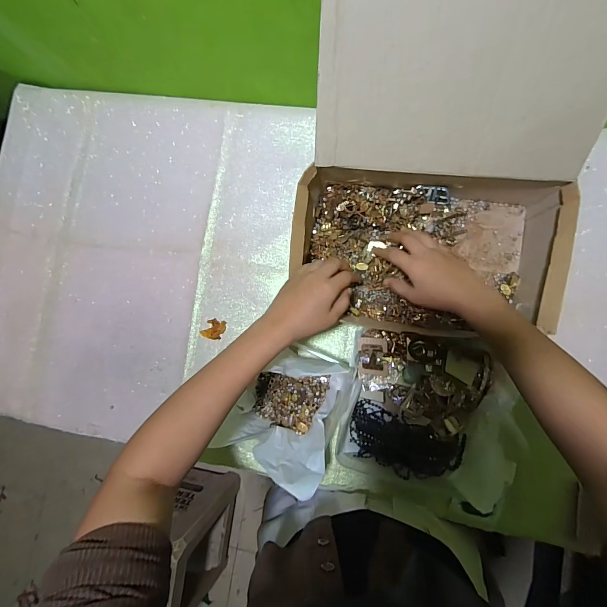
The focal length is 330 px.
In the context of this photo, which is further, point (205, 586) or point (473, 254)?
point (205, 586)

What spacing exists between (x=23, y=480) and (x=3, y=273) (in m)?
1.232

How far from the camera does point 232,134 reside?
573 millimetres

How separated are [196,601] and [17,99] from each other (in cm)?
134.5

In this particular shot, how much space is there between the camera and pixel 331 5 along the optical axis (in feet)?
1.152

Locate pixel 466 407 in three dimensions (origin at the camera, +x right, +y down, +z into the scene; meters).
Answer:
(0.232, 0.149, 0.476)

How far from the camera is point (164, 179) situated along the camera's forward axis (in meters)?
0.587

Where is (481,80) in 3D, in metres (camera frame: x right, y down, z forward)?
(0.197, -0.247, 0.370)

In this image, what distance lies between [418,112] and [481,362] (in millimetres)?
317

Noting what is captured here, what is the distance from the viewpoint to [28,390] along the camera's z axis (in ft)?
1.909

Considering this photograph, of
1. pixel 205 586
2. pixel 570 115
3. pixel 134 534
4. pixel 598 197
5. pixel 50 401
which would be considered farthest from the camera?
pixel 205 586

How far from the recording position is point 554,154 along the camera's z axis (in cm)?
39.0

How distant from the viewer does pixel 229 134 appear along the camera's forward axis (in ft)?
1.883

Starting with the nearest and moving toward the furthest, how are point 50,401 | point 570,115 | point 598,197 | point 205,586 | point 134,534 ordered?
point 134,534 → point 570,115 → point 598,197 → point 50,401 → point 205,586

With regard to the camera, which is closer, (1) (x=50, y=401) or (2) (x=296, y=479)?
(2) (x=296, y=479)

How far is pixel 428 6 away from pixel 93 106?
22.66 inches

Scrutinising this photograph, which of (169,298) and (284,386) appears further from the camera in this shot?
(169,298)

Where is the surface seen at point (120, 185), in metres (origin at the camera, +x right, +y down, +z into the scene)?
(-0.324, -0.208, 0.591)

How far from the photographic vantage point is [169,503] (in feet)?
0.990

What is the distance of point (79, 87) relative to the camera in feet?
1.990

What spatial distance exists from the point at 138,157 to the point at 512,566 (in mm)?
1529

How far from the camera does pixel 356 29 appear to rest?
0.361 meters

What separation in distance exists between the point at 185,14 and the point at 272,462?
60.6 cm
